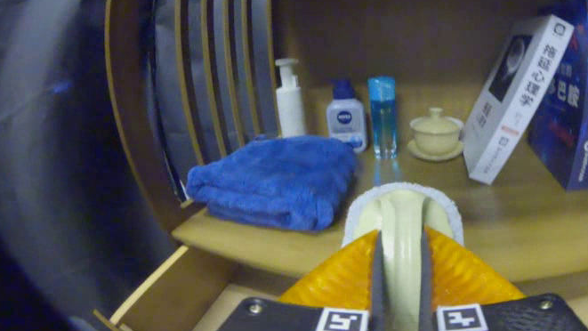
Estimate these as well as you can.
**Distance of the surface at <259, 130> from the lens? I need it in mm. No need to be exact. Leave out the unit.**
487

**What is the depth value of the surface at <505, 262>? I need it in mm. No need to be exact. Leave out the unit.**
193

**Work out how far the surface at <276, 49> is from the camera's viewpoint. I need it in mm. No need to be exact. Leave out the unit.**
501

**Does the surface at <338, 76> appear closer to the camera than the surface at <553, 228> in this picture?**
No.

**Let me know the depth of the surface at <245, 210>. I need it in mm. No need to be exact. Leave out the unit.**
308

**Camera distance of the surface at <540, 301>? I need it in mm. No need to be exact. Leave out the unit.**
51

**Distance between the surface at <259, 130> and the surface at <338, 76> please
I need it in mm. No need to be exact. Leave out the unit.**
175

